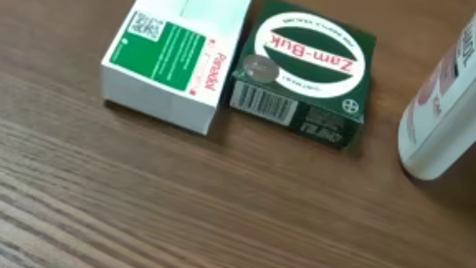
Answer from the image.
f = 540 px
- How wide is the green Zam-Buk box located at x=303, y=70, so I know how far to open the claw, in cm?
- 6.4 cm
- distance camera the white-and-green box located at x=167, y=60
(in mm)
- 233 mm
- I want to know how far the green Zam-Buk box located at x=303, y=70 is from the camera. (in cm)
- 25.6 cm
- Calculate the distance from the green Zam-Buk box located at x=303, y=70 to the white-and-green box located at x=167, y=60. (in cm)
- 6.3 cm
